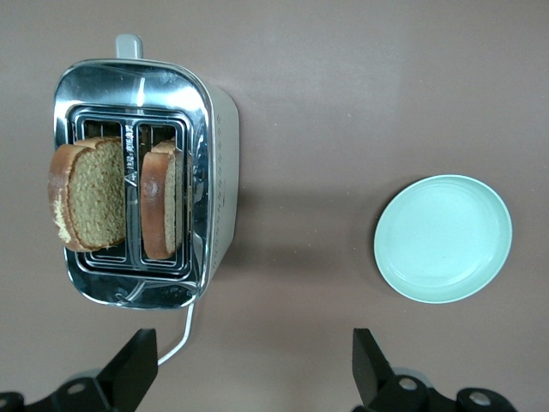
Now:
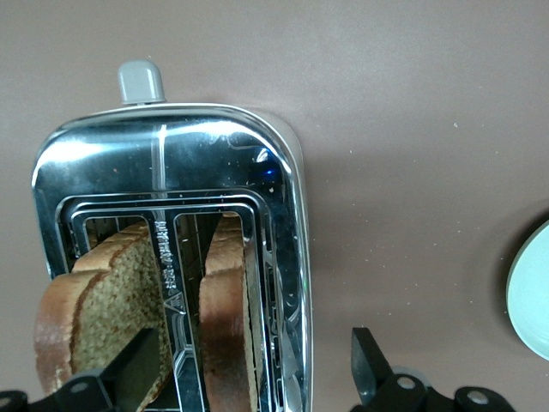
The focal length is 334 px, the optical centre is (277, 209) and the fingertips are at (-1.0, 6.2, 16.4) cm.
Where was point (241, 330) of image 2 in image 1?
[163, 177]
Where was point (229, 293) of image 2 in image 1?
[160, 159]
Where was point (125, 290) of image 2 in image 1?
[102, 166]
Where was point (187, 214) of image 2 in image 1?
[145, 124]
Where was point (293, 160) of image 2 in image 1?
[211, 101]
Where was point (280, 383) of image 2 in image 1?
[190, 242]
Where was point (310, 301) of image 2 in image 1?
[213, 189]
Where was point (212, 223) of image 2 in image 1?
[162, 140]
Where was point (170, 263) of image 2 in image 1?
[131, 152]
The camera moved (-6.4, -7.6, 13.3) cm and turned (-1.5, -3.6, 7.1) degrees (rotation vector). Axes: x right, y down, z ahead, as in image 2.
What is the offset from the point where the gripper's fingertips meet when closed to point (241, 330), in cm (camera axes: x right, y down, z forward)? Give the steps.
In image 1: (163, 177)
Lens distortion: small
With the camera's turn undone = (163, 177) rotated by (1.5, 3.6, -7.1) degrees = (182, 182)
Parallax in y = 182 − 330 = -148 px
Pixels from centre = 182 − 209 = -27 px
Depth = (focal length × move down − pixels from centre × move ahead) / parallax = (334 × (-7.6) − (-27) × 13.3) / (-148) = (-2538.4 − (-359.1)) / (-148) = -2179.3 / (-148) = 14.7 cm
Right of the camera = (x − centre x) × depth / focal length = (241 − 277) × 14.7 / 334 = -1.6 cm
Down from the camera = (y − centre y) × depth / focal length = (330 − 209) × 14.7 / 334 = 5.3 cm
From the fingertips = (right, down, depth) − fingertips = (-1.6, 5.3, 14.7) − (-1.0, 6.2, 16.4) = (-0.6, -0.9, -1.7) cm
Between the fingers? maybe
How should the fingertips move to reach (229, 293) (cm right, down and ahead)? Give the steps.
In image 1: (160, 159)
Lens distortion: small
With the camera's turn undone = (160, 159) rotated by (1.5, 3.6, -7.1) degrees = (177, 164)
Parallax in y = 164 − 293 = -129 px
Pixels from centre = 164 − 209 = -45 px
Depth = (focal length × move down − pixels from centre × move ahead) / parallax = (334 × (-7.6) − (-45) × 13.3) / (-129) = (-2538.4 − (-598.5)) / (-129) = -1939.9 / (-129) = 15.0 cm
Right of the camera = (x − centre x) × depth / focal length = (229 − 277) × 15.0 / 334 = -2.2 cm
Down from the camera = (y − centre y) × depth / focal length = (293 − 209) × 15.0 / 334 = 3.8 cm
From the fingertips = (right, down, depth) − fingertips = (-2.2, 3.8, 15.0) − (-1.0, 6.2, 16.4) = (-1.2, -2.4, -1.4) cm
Between the fingers? no
